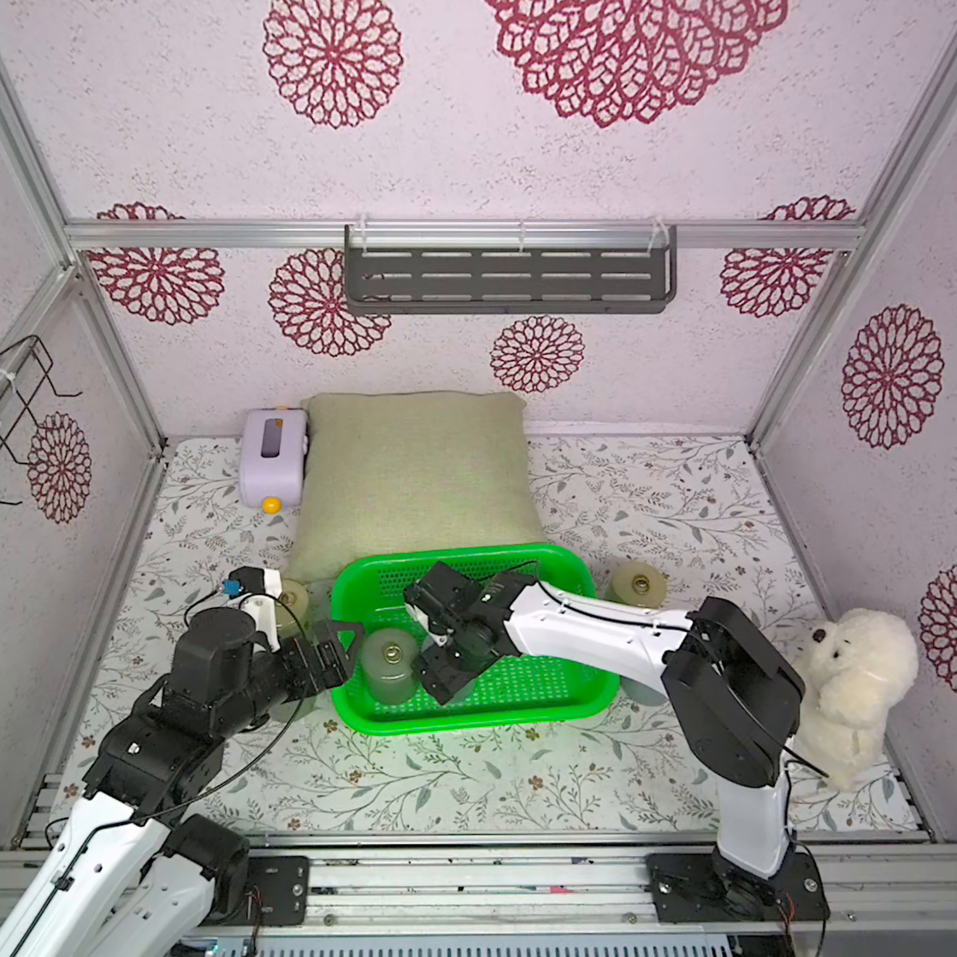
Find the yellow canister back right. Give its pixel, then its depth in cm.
(638, 583), 92.2 cm
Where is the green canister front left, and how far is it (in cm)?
(388, 657), 84.8 cm
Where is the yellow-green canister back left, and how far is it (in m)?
(294, 599), 0.906 m
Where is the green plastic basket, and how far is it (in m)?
(367, 587), 0.938 m
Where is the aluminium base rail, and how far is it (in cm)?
(874, 885), 77.3 cm
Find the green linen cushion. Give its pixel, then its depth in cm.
(417, 469), 103.9 cm
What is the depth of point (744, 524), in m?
1.11
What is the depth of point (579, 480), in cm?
118.4
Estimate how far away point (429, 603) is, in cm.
74.5
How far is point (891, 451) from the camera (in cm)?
94.5
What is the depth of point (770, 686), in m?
0.52
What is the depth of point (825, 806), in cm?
82.1
